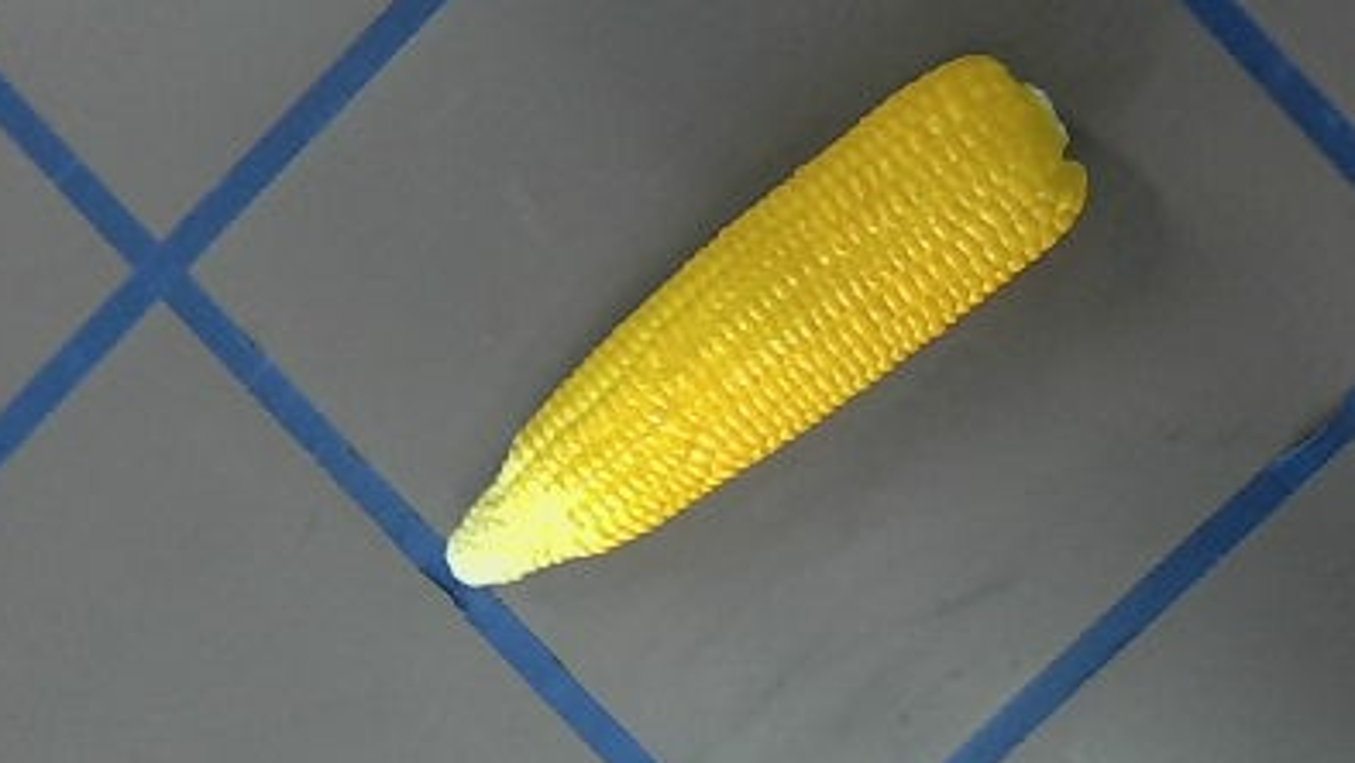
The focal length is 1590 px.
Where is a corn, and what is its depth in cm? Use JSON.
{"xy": [947, 190], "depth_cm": 35.2}
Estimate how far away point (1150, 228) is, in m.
0.396
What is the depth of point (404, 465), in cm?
41.2
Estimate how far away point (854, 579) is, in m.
0.408
